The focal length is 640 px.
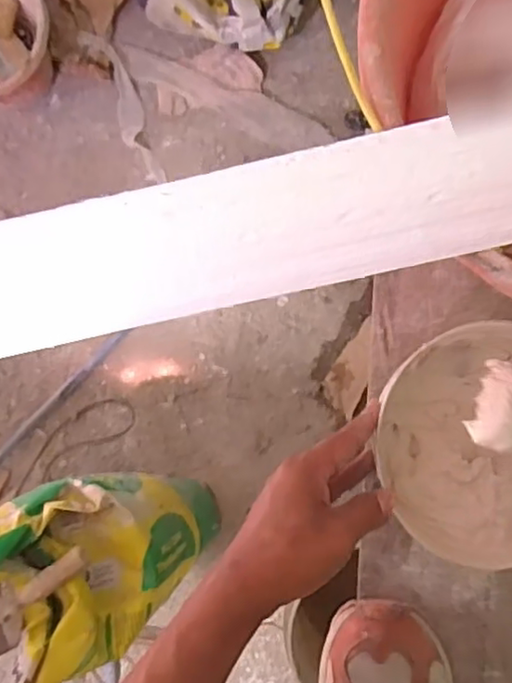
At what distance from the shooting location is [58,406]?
134.7 cm

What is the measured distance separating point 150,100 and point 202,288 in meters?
1.174

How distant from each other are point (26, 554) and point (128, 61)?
984 millimetres

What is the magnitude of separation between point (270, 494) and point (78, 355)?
1.015 m

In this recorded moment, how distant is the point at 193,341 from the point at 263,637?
2.066 ft

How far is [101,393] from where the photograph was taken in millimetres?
1359

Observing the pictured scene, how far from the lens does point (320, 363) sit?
131.3 centimetres

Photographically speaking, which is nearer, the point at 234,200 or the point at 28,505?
the point at 234,200

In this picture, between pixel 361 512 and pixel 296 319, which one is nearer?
pixel 361 512

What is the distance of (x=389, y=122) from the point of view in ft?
1.106

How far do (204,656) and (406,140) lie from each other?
0.972 feet

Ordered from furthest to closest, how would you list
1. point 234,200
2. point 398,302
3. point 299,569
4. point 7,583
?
point 7,583
point 398,302
point 299,569
point 234,200

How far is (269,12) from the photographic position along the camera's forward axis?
1258 mm

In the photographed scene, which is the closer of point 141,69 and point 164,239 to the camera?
point 164,239

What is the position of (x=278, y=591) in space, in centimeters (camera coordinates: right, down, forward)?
(1.4, 14.8, 37.2)

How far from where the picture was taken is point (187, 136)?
1.391 m

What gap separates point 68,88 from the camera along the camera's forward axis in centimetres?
140.9

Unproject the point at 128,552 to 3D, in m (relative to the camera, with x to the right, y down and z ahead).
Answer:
(-0.204, 0.348, 1.065)

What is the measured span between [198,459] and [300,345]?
0.321 m

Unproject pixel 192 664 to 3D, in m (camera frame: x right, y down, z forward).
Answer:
(-0.033, 0.175, 0.343)

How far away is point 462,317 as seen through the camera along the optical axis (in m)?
0.520

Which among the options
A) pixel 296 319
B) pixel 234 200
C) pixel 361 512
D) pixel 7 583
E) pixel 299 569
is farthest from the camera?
pixel 296 319

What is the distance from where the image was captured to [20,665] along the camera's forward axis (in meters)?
0.930
